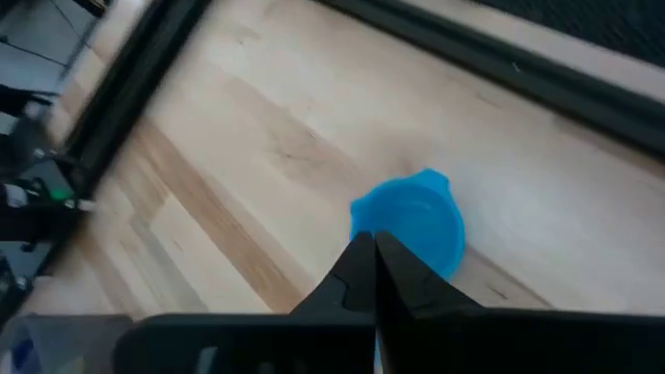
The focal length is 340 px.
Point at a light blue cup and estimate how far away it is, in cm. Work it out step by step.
Pixel: (407, 208)
Edges: (368, 193), (463, 235)
Apparent size = sqrt((463 - 368)^2 + (235 - 193)^2) = 104 px
Actual size: about 6.2 cm
Depth = focal length * actual size / apparent size = 340 * 6.2 / 104 = 20.3 cm
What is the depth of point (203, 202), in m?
0.320
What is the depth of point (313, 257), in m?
0.259
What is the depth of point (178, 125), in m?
0.359
